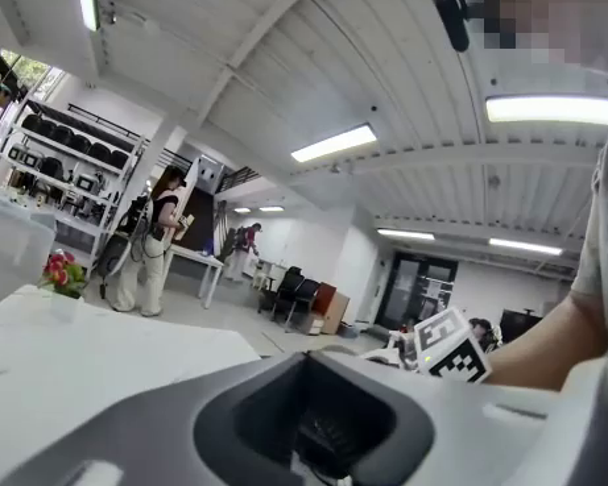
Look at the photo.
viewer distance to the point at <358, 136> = 1.825 metres
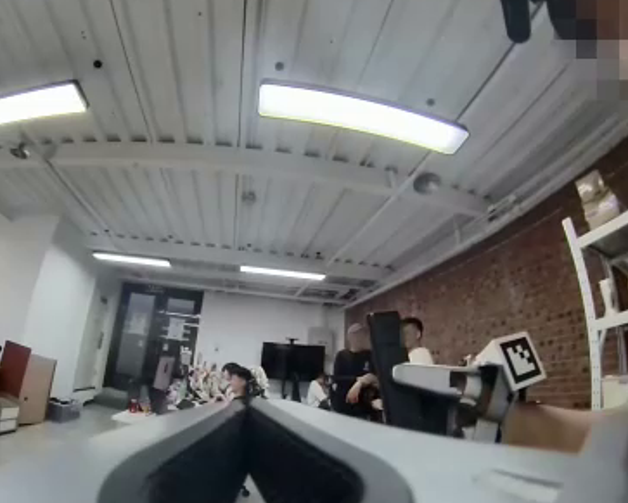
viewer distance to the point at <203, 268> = 3.889 metres
